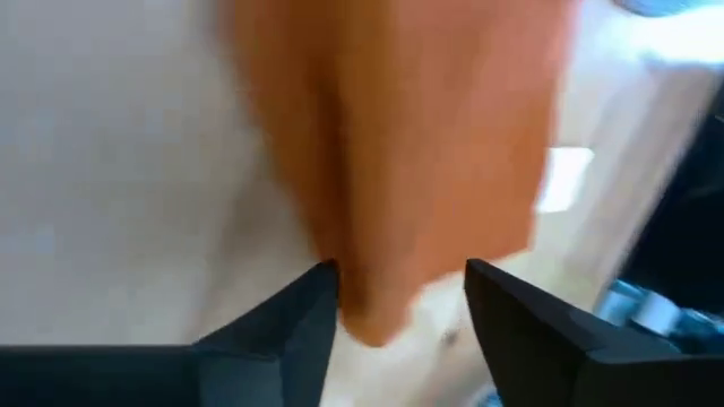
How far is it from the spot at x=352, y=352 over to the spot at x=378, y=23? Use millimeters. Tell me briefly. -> That's roughly 124mm.
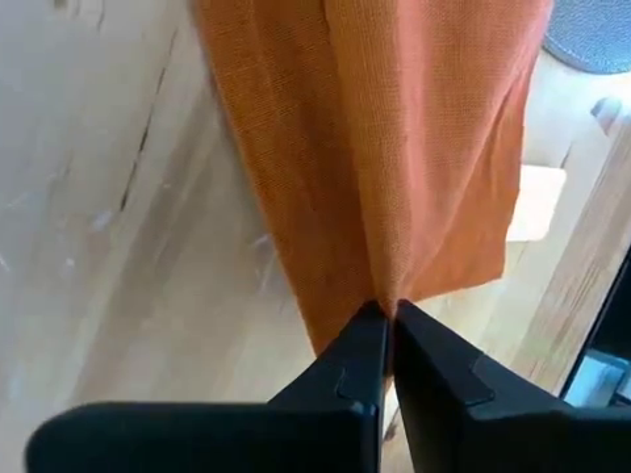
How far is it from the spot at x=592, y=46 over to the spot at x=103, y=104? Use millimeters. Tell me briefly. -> That's roughly 196mm.
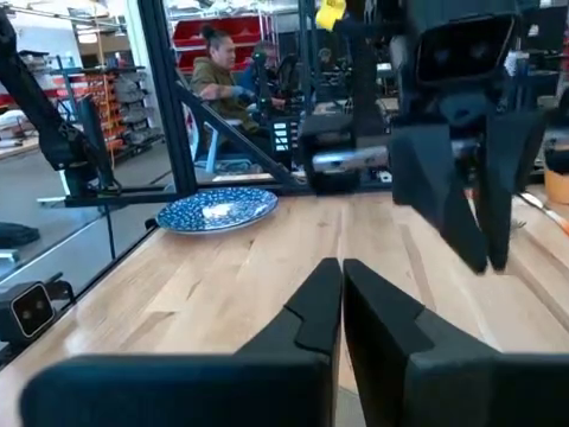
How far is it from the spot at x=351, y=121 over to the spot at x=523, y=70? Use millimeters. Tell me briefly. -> That's roughly 3831mm.
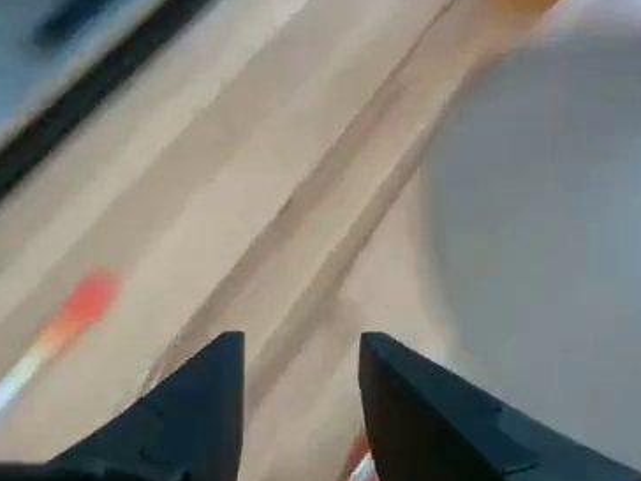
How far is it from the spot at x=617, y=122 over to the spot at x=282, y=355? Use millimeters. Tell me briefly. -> That's roughly 292mm.
